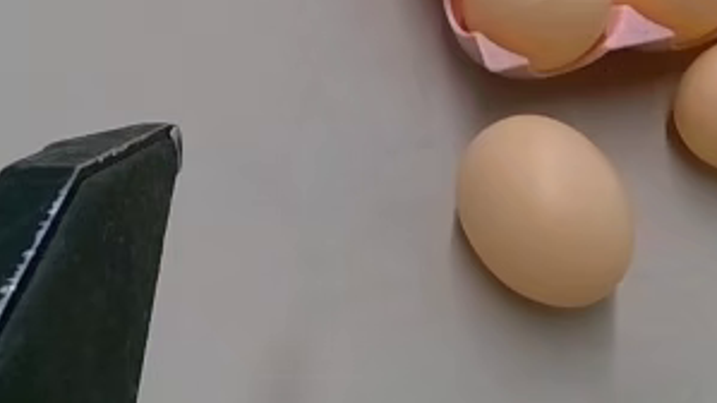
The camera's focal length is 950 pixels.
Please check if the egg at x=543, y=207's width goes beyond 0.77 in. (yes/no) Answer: yes
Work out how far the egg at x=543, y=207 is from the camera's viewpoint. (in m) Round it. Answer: 0.22
